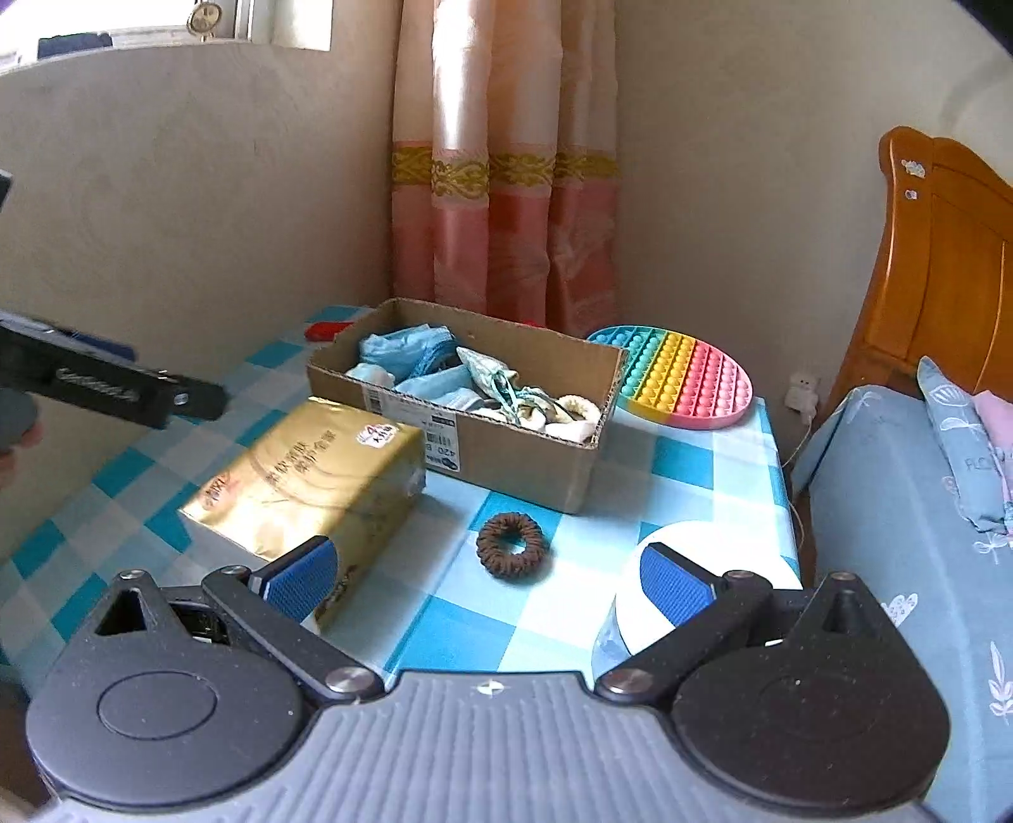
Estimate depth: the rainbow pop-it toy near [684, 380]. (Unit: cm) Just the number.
47.0

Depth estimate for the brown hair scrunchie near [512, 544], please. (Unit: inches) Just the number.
11.8

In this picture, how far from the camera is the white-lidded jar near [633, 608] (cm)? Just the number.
19.0

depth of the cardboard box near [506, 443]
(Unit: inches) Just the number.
12.1

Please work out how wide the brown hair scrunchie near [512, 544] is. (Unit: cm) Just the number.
4.7

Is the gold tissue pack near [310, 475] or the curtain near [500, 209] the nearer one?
gold tissue pack

